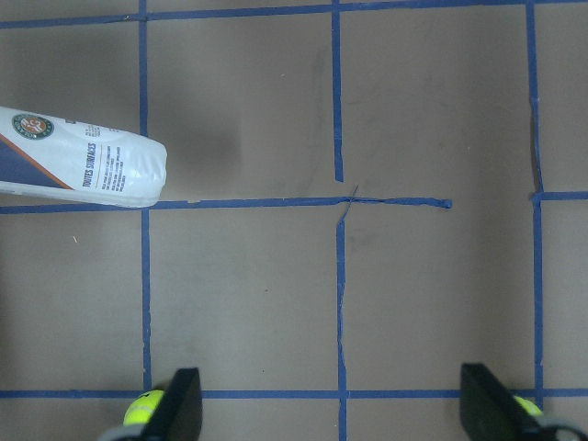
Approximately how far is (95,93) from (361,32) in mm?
342

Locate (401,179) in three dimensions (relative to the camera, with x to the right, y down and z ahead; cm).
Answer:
(13.1, -5.2, 52.3)

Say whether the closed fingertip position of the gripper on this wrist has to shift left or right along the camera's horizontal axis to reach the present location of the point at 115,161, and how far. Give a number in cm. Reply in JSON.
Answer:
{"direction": "left", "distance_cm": 17.5}

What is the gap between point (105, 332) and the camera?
0.541 metres

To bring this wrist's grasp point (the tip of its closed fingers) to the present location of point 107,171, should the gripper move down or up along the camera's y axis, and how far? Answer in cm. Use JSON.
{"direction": "up", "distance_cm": 10.3}

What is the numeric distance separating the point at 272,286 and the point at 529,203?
1.080 feet

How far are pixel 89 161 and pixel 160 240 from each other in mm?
177

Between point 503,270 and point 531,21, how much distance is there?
304 millimetres

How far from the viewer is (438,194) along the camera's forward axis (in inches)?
20.52

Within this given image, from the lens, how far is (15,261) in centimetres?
54.5

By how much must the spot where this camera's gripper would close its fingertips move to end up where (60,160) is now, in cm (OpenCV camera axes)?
(-21.6, -11.1, 20.8)

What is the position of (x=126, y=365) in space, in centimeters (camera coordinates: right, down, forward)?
(-21.4, 18.2, 54.0)

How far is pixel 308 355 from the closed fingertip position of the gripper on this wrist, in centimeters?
38.5

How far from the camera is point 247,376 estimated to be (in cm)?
53.3

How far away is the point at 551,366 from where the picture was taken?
51.7 centimetres

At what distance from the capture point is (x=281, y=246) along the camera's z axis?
1.739 ft

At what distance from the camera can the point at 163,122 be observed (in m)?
0.535

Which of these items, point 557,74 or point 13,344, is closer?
point 557,74

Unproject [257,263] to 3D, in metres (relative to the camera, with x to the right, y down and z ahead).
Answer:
(-0.047, 0.052, 0.532)

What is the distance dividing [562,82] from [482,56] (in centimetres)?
10.1

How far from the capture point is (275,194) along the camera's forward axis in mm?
530

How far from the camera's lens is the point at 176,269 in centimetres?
53.6

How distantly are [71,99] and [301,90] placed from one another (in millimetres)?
293
